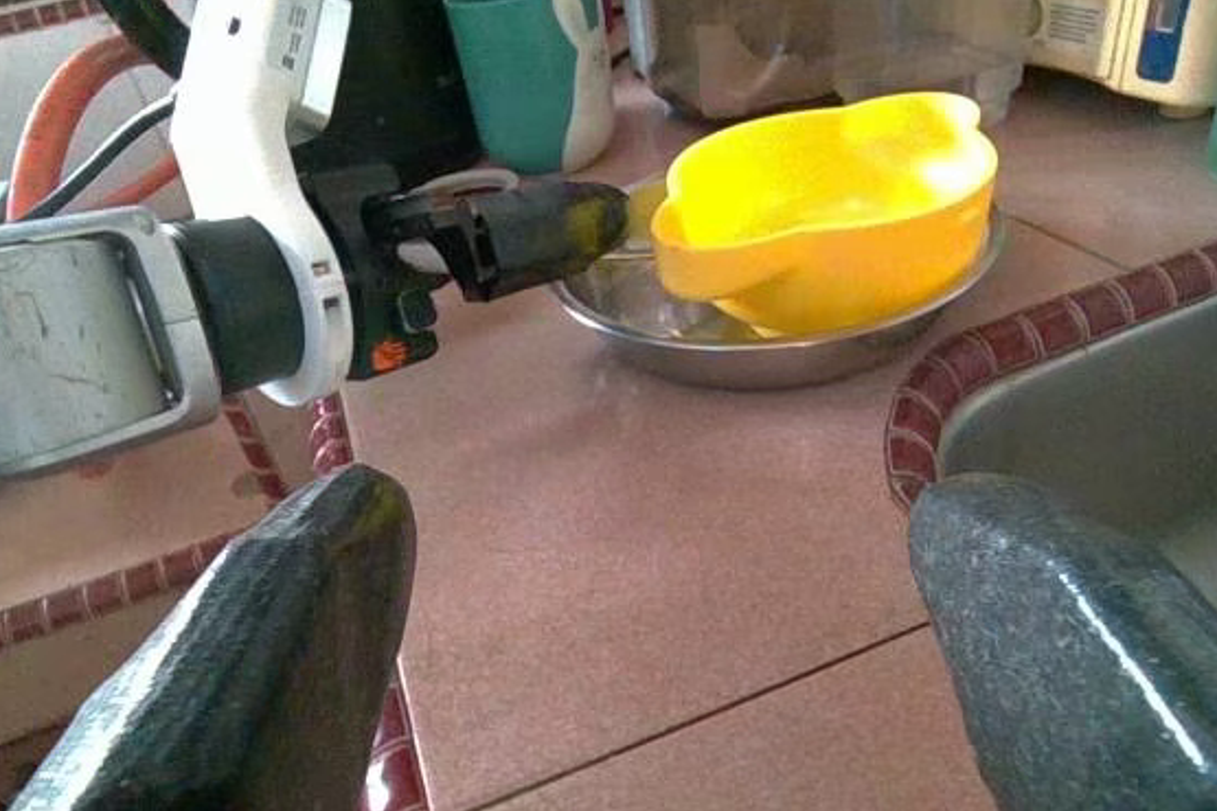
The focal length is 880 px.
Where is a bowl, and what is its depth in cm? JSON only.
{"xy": [889, 174], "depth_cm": 32.9}
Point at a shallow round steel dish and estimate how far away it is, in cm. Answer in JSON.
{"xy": [689, 343], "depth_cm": 28.2}
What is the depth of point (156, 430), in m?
0.21
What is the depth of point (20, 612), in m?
0.45
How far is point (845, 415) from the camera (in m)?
0.28
